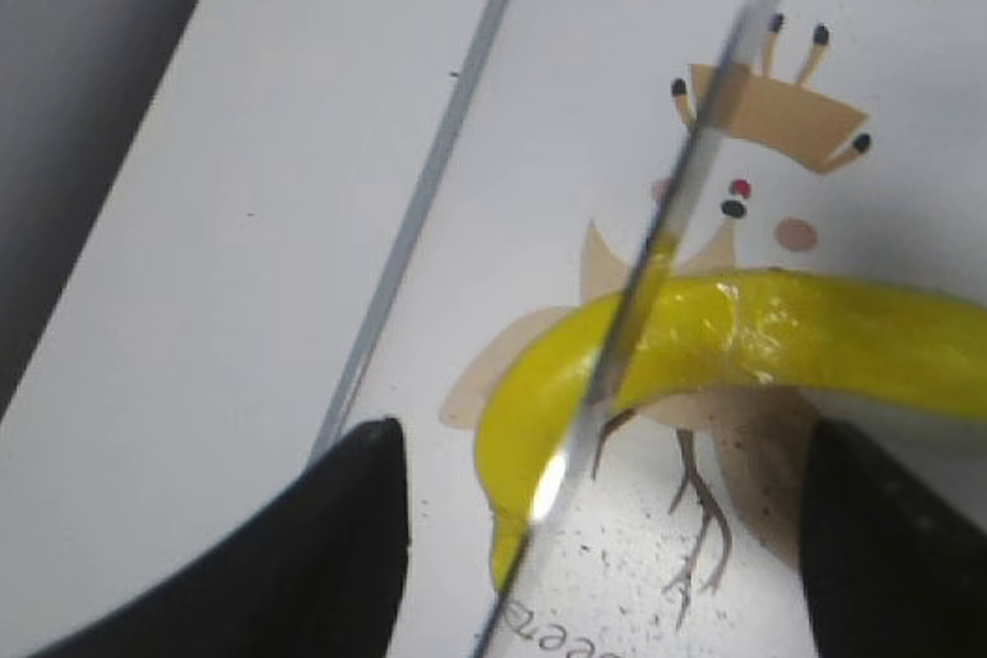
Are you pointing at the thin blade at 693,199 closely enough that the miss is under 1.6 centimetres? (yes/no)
no

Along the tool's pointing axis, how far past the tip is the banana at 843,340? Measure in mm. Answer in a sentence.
Ignoring sideways offset, the banana at 843,340 is ahead of the fingertips along the gripper's axis by 131 millimetres.

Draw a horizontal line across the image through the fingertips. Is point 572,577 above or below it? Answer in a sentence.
Point 572,577 appears below the fingertips in the image.

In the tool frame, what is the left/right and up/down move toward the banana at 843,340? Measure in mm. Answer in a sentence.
It's 69 millimetres right and 42 millimetres down in the gripper's frame.

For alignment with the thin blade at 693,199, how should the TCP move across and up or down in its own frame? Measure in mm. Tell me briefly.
Go 33 millimetres right and 21 millimetres down.

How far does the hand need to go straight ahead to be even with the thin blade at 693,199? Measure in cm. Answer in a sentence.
The forward distance from the fingertips along the tool axis to the thin blade at 693,199 is 19.3 centimetres.

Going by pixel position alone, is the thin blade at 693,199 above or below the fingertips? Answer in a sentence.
In the picture, the thin blade at 693,199 is above the fingertips.

